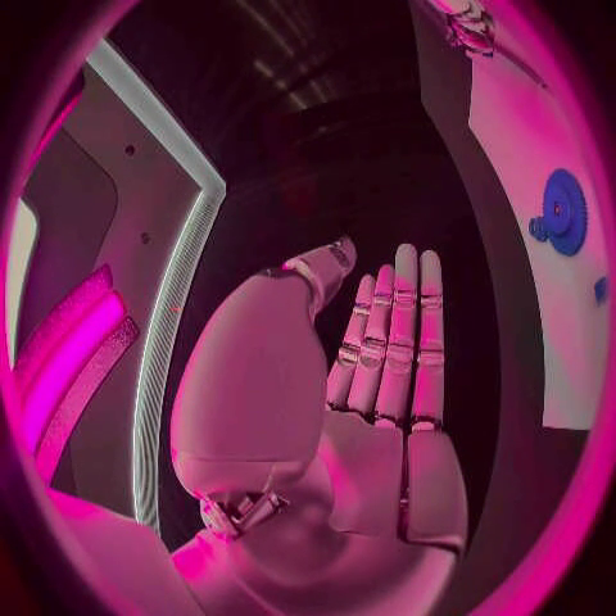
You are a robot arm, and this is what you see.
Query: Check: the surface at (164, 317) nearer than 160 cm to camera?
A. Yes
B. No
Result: A
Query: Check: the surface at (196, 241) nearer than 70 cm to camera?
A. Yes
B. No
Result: B
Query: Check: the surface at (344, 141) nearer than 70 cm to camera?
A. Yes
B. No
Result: B
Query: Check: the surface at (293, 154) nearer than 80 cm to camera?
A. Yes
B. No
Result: B
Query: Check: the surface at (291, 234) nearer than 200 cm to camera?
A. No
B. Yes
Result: B
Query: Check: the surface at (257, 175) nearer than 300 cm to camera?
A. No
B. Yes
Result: B
